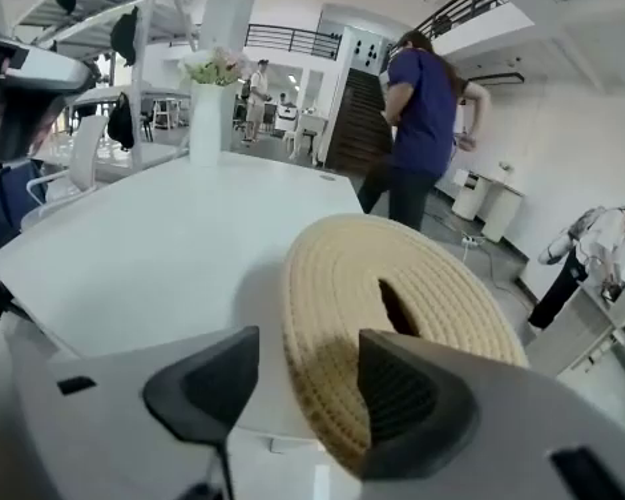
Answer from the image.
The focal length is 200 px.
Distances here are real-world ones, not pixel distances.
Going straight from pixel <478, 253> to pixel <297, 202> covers 2202 mm.
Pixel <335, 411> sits 88 mm from the camera.
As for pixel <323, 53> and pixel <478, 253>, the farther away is pixel <323, 53>.
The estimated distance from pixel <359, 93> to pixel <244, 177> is 5560 mm.
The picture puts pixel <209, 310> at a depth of 188 mm.
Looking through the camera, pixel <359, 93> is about 4251 mm away.
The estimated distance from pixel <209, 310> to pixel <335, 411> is 155 mm.
